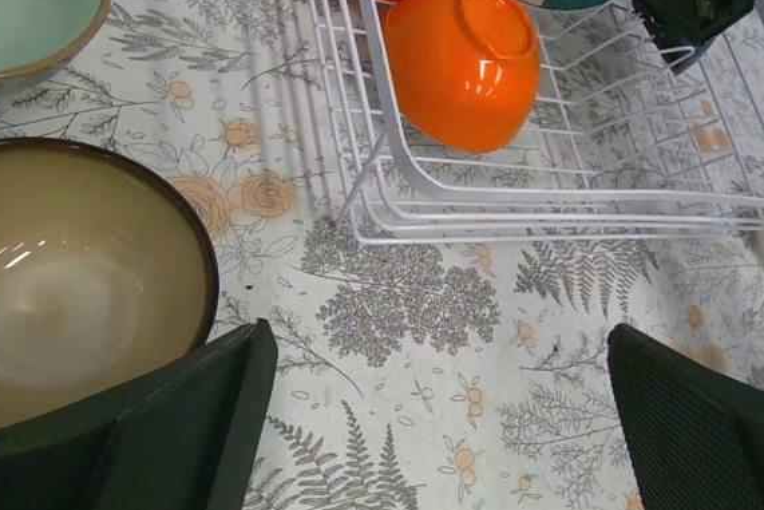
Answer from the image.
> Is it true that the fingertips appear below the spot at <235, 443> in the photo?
no
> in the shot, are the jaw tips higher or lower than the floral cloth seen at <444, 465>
higher
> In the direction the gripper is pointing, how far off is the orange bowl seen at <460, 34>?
~9.1 inches
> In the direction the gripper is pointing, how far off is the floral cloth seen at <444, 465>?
~1.3 inches
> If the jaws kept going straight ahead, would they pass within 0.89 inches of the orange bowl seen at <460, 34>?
no
